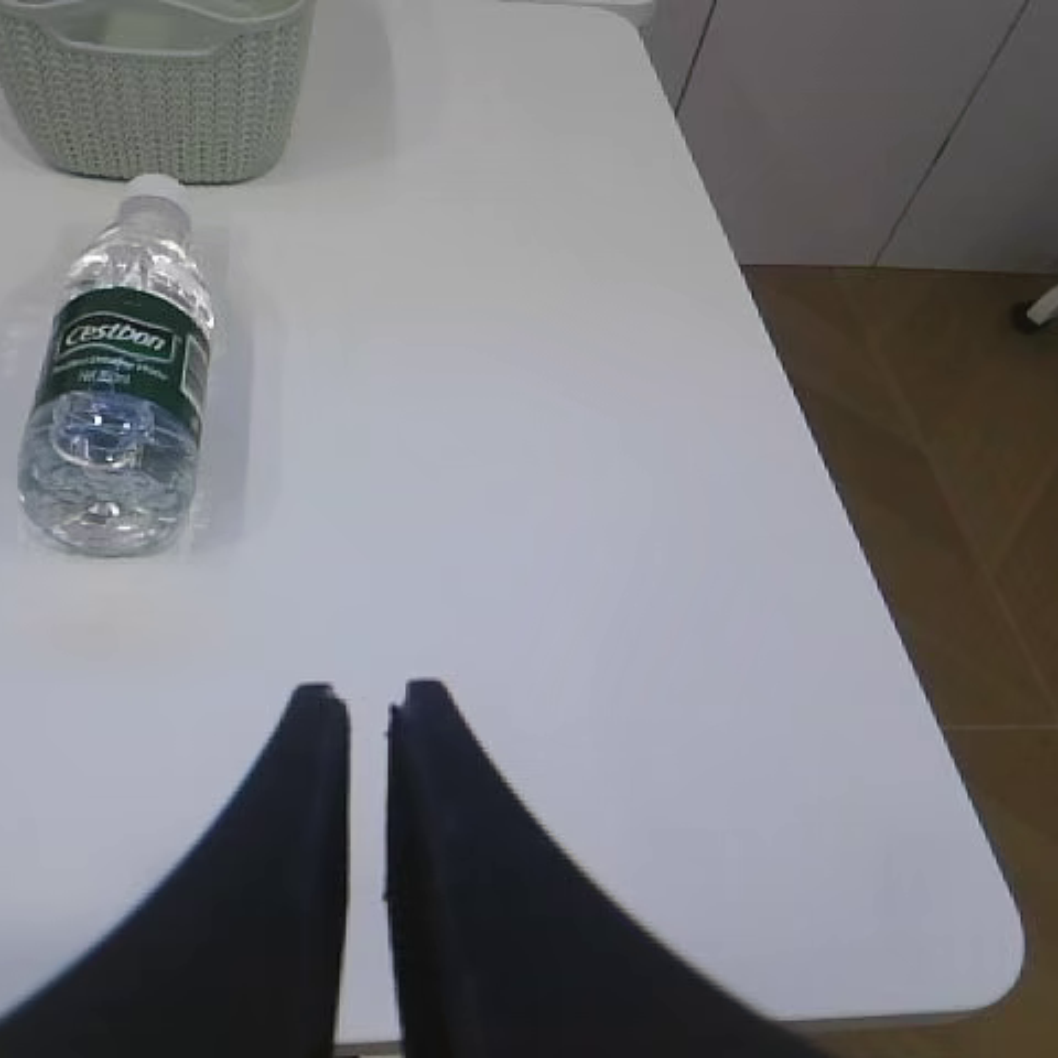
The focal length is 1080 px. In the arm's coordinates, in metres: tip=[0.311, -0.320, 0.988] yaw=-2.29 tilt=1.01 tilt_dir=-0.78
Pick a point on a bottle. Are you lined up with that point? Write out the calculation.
Bottle: at (117, 395)
Spot straight below the gripper: (279, 1012)
Error right in the picture ≈ -0.062 m
Error up in the picture ≈ 0.185 m
Picture right, in the arm's axes = (cos(yaw), sin(yaw)) = (cos(-2.29), sin(-2.29)) = (-0.659, -0.752)
Picture up, in the arm's axes = (-sin(yaw), cos(yaw)) = (0.752, -0.659)
Move = error right * picture right + error up * picture up = -0.062 * (-0.659, -0.752) + 0.185 * (0.752, -0.659) = (0.180, -0.075) m
Goal = tip + move = (0.311, -0.320) + (0.180, -0.075) = (0.491, -0.395) m
Distance to move = sqrt(0.180^2 + (-0.075)^2) = 0.195 m
Lined up (within 0.02 m)? 0.195 >= 0.02, so no
